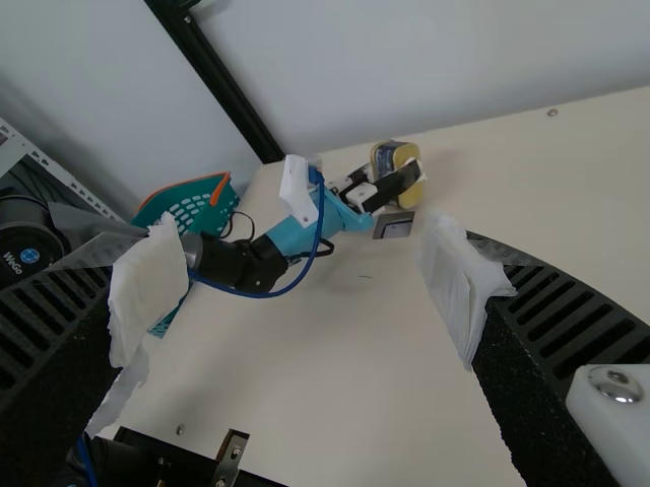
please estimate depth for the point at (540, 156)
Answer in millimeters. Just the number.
567
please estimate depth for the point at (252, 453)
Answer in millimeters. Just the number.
491
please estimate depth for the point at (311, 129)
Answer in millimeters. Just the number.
870
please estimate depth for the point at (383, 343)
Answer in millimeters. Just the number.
502
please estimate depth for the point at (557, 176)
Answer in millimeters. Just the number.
534
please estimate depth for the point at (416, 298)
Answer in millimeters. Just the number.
521
